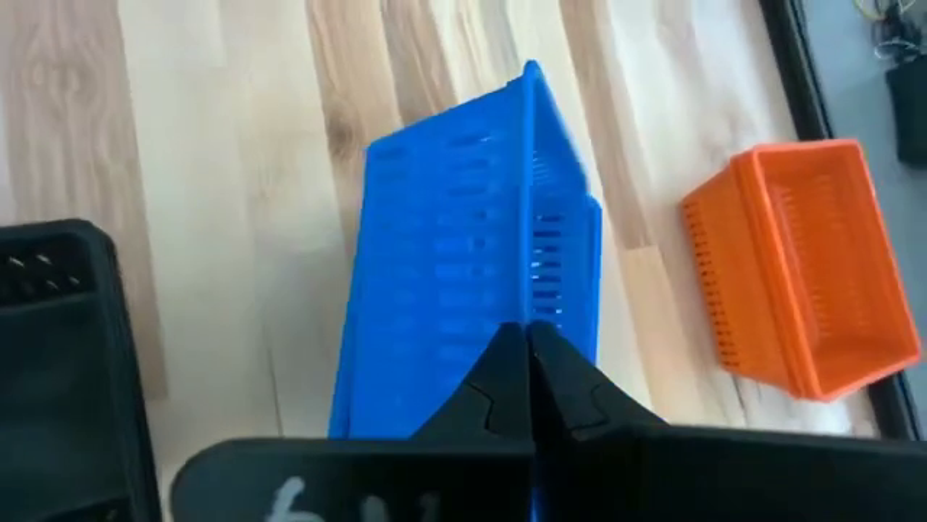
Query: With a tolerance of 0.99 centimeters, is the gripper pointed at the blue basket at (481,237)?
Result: no
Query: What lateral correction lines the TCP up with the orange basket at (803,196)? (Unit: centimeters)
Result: Probably 24.3 centimeters to the right.
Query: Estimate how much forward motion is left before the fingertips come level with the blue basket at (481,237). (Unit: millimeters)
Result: The blue basket at (481,237) is 25 millimeters ahead.
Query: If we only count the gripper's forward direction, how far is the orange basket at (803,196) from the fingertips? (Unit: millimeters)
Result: 254 millimeters from the fingertips.
